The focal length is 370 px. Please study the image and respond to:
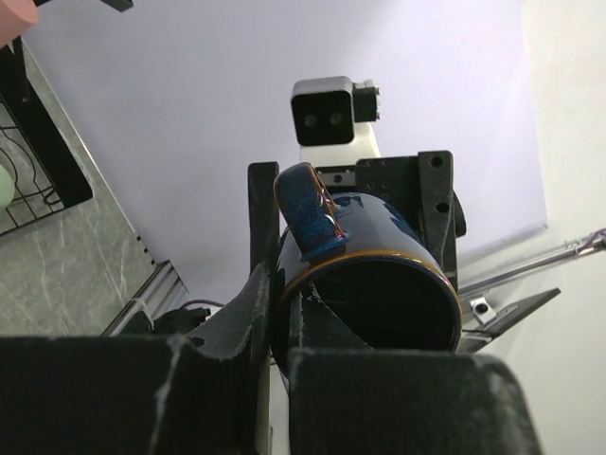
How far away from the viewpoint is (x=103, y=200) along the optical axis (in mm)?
686

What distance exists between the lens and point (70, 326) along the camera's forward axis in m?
0.502

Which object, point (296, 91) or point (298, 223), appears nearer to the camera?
point (298, 223)

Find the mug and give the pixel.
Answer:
[369, 261]

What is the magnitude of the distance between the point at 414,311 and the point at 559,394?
1235 mm

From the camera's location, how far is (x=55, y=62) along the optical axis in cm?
69.6

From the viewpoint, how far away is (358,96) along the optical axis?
250 millimetres

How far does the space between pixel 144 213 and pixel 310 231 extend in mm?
763

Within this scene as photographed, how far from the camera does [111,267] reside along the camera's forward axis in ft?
2.079

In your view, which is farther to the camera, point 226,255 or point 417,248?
point 226,255

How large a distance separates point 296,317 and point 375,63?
745mm

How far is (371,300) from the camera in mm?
158

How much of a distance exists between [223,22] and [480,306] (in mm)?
799

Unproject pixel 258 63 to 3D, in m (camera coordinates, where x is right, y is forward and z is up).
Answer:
(-0.084, 0.710, 0.319)

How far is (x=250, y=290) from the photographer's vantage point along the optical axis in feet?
0.374

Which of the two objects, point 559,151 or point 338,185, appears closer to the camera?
point 338,185

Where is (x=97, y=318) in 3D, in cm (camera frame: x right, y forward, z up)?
(-31.0, 55.7, -13.3)

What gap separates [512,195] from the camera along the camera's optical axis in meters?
0.849
